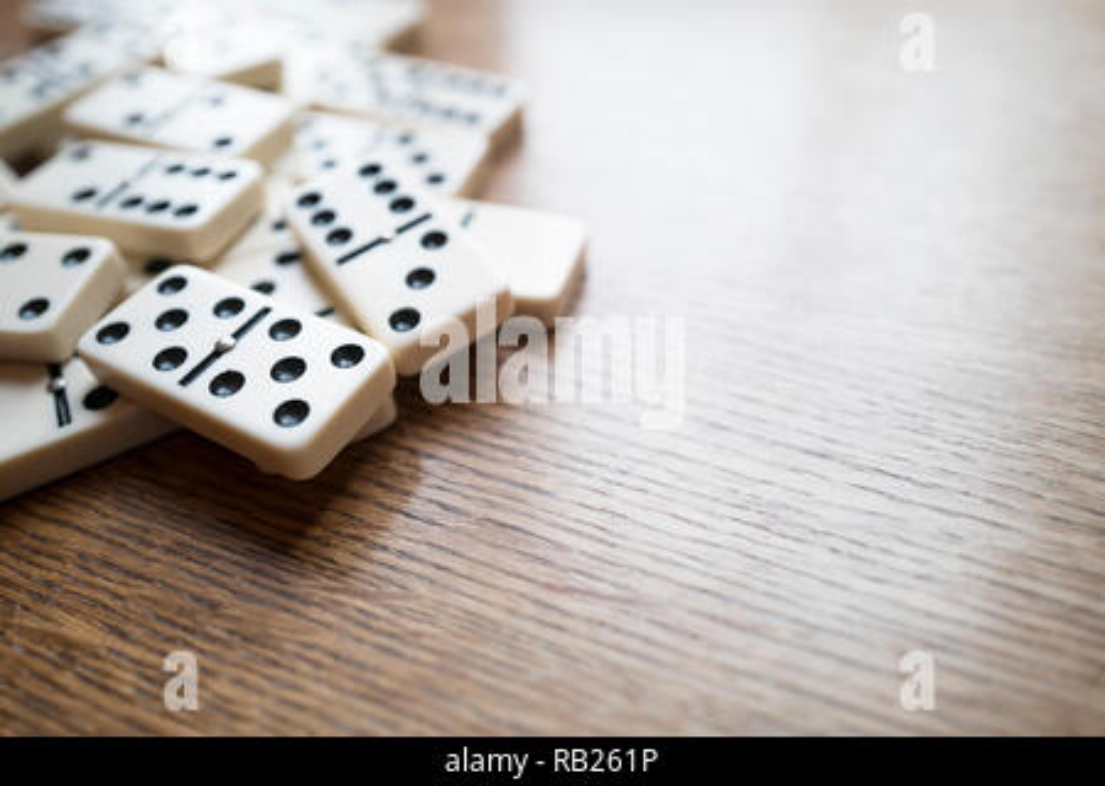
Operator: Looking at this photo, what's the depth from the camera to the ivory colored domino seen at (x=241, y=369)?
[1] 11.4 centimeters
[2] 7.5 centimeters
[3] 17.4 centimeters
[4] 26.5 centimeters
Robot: [3]
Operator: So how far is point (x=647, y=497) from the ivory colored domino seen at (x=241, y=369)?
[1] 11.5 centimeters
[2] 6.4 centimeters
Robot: [2]
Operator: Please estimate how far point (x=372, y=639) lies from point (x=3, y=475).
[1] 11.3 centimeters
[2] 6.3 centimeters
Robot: [2]
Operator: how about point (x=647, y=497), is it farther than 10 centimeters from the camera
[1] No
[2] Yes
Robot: [2]
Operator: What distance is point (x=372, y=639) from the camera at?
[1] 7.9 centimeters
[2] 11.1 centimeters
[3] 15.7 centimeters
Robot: [3]
